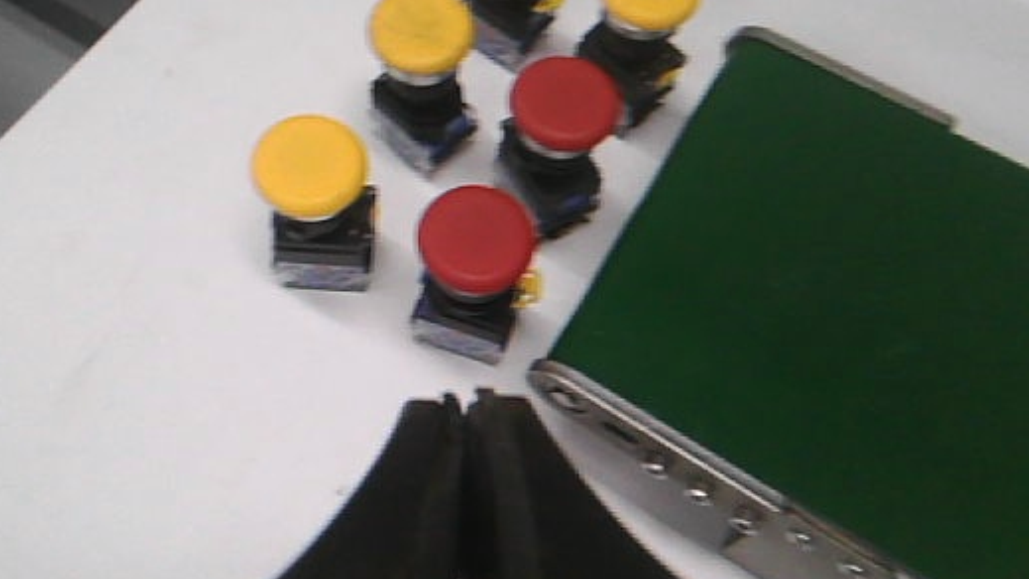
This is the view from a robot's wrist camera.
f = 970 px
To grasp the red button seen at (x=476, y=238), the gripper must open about four centimetres.
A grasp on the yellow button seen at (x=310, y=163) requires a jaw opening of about four centimetres.
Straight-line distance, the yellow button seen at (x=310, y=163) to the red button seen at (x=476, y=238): six centimetres.
